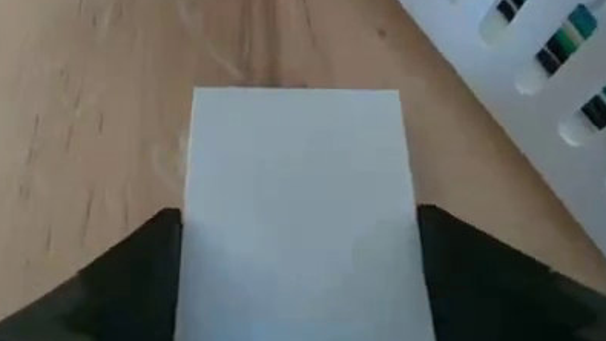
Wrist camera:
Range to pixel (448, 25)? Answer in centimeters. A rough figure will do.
It's about 14 cm away.
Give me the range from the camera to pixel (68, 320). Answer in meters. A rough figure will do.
Pixel (68, 320) sits about 0.06 m away.
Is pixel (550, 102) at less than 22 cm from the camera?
yes
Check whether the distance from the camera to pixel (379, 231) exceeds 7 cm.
yes
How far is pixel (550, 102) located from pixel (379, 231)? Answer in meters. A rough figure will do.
approx 0.06 m
